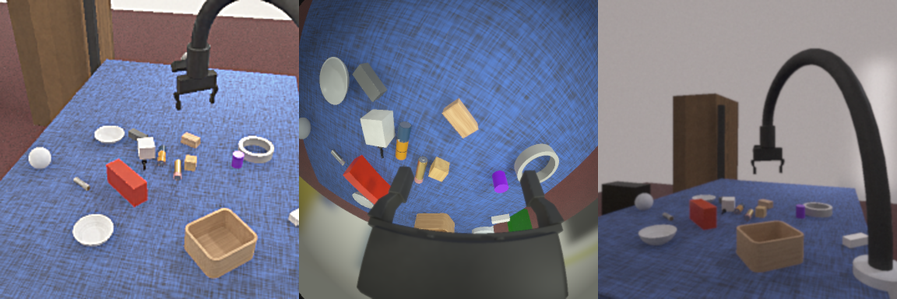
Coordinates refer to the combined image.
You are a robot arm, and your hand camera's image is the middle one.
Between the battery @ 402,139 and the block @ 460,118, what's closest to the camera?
block
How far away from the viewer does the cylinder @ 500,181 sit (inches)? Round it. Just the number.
9
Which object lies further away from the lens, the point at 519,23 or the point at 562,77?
point at 562,77
